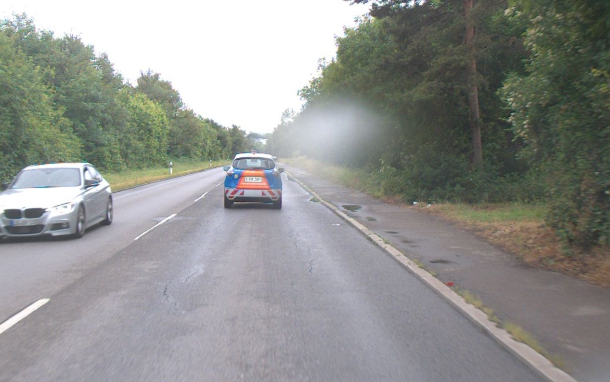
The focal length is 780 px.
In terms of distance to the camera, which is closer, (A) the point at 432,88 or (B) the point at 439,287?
(B) the point at 439,287

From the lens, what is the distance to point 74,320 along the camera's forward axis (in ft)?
23.8

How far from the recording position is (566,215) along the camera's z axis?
35.0 feet

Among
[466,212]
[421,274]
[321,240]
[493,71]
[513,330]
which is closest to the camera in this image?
[513,330]

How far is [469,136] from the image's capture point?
2201 centimetres

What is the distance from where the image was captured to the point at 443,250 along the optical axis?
12.2 m

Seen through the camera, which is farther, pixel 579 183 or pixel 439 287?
pixel 579 183

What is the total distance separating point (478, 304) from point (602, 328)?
1.36 meters

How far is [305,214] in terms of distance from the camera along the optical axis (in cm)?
2031

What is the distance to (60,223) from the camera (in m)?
15.1

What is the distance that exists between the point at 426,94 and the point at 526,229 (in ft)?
23.1

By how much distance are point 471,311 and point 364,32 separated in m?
27.6

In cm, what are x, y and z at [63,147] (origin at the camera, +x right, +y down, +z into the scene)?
(-1188, -201, 3792)

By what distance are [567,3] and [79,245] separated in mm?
8784

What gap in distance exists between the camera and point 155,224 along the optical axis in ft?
56.7

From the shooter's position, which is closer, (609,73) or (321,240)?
(609,73)

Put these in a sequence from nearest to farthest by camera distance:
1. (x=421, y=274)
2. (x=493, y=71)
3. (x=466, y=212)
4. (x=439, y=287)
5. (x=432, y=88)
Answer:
(x=439, y=287), (x=421, y=274), (x=466, y=212), (x=432, y=88), (x=493, y=71)

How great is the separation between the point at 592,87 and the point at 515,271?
2513 mm

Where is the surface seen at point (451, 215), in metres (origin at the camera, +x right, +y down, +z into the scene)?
(3.36, 0.52, 17.98)

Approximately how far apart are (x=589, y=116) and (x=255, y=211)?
12.9m

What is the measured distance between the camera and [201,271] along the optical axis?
10.7 metres

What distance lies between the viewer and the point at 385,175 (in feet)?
89.4

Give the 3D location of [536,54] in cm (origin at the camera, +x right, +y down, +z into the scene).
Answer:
(337, -189, 1134)
